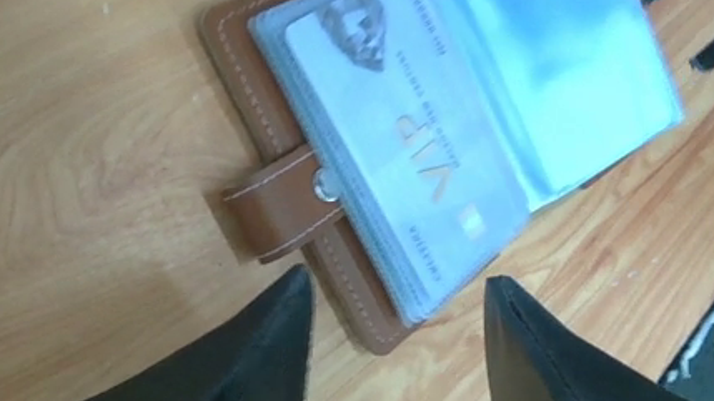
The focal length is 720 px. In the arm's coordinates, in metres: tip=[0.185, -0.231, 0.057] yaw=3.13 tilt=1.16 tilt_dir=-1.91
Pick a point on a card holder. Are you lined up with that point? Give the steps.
Card holder: pixel (288, 220)
Spot straight below the gripper: (283, 290)
Gap right in the image ≈ -0.006 m
Gap up in the image ≈ 0.017 m
Image right, in the arm's axes = (cos(yaw), sin(yaw)) = (cos(3.13), sin(3.13)) = (-1.000, 0.012)
Image up, in the arm's axes = (-sin(yaw), cos(yaw)) = (-0.012, -1.000)
Move = gap right × image right + gap up × image up = -0.006 × (-1.000, 0.012) + 0.017 × (-0.012, -1.000) = (0.006, -0.017) m
Goal = tip + move = (0.185, -0.231) + (0.006, -0.017) = (0.191, -0.248) m
Distance to move = √(0.006² + (-0.017)²) = 0.018 m
Lined up (within 0.02 m)? 0.018 < 0.02, so yes
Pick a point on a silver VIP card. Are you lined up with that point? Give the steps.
Silver VIP card: pixel (366, 62)
Spot straight below the gripper: (283, 290)
Gap right in the image ≈ 0.014 m
Gap up in the image ≈ 0.062 m
Image right, in the arm's axes = (cos(yaw), sin(yaw)) = (cos(3.13), sin(3.13)) = (-1.000, 0.012)
Image up, in the arm's axes = (-sin(yaw), cos(yaw)) = (-0.012, -1.000)
Move = gap right × image right + gap up × image up = 0.014 × (-1.000, 0.012) + 0.062 × (-0.012, -1.000) = (-0.015, -0.062) m
Goal = tip + move = (0.185, -0.231) + (-0.015, -0.062) = (0.170, -0.293) m
Distance to move = √((-0.015)² + (-0.062)²) = 0.064 m
Lined up (within 0.02 m)? 0.064 ≥ 0.02, so no
